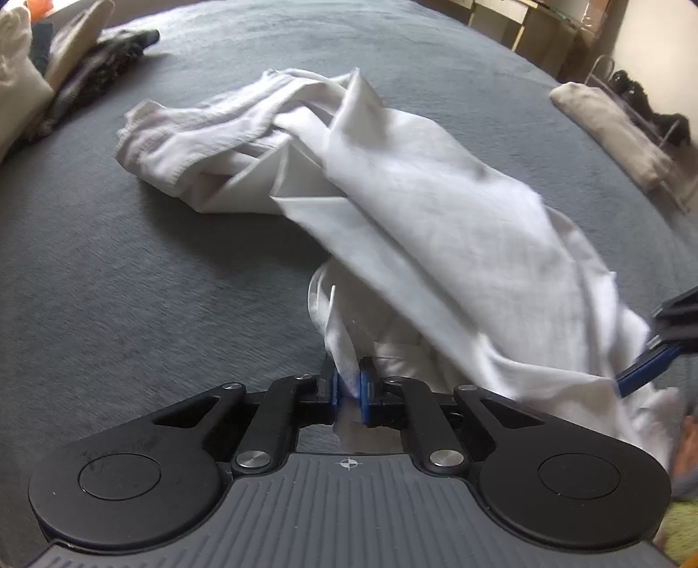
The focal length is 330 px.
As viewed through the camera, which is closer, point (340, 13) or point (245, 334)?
point (245, 334)

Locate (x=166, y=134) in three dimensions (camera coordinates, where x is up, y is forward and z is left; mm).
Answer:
(101, 173, 120)

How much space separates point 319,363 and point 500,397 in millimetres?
89

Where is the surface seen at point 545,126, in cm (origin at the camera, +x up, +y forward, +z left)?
(22.1, 34.8, -26.6)

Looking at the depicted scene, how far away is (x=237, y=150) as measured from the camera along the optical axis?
17.9cm

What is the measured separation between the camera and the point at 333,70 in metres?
0.32

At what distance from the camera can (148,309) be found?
15.4 centimetres

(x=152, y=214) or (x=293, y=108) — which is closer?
(x=152, y=214)

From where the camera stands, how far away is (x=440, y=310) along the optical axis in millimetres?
147

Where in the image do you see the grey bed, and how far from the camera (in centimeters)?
(131, 284), 15.9 centimeters

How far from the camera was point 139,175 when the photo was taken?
6.82 inches

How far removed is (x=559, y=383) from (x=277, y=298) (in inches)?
5.95

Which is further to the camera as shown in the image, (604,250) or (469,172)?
(604,250)

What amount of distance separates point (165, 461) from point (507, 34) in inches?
65.59

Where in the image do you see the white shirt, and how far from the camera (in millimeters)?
(392, 188), 166 millimeters

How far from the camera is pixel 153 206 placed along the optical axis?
0.616 ft

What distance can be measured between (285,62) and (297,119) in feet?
0.70

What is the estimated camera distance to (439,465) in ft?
0.21

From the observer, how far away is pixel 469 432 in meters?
0.08
